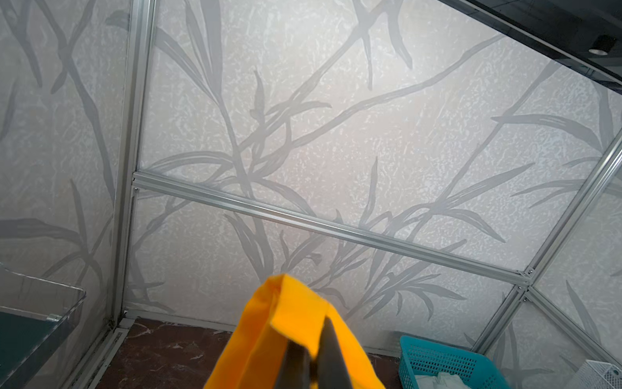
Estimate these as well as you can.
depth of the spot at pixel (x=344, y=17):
54.7 cm.
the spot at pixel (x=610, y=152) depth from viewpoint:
70.8 cm.
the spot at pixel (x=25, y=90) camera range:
33.9 cm.
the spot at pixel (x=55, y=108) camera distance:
39.2 cm.
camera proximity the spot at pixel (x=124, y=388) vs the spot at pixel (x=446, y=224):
The spot at pixel (x=124, y=388).
